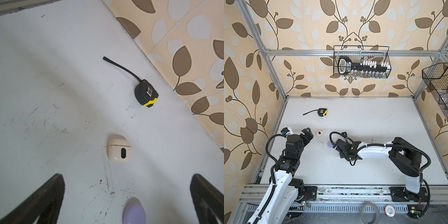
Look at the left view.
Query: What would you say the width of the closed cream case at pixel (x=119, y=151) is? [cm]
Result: ~5.1 centimeters
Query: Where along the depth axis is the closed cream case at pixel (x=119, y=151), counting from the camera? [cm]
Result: ~26.6 centimeters
